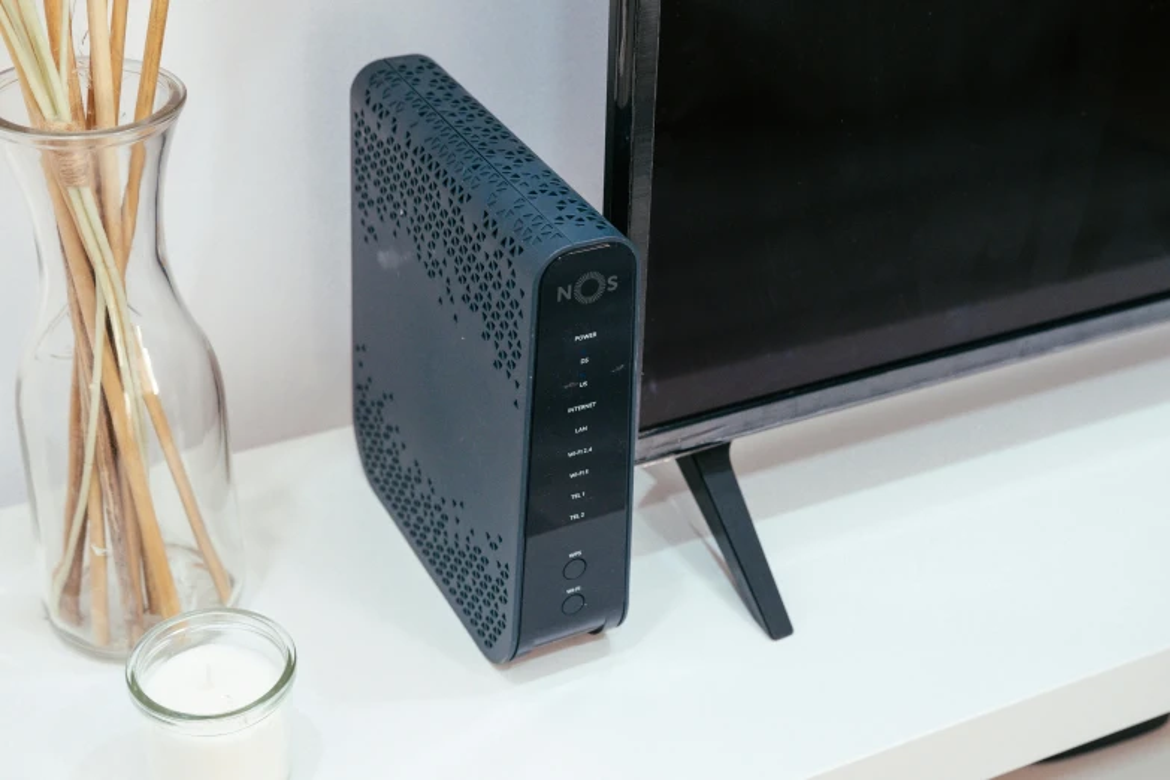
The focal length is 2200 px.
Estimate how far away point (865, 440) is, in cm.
130.5
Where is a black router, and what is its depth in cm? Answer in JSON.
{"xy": [492, 362], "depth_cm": 104.4}
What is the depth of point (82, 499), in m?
1.081
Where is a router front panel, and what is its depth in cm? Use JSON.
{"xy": [580, 447], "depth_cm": 104.7}
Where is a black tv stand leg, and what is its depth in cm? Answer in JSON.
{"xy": [735, 535], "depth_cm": 116.9}
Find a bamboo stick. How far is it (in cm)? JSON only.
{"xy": [124, 432], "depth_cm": 106.2}
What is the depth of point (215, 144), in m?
1.195
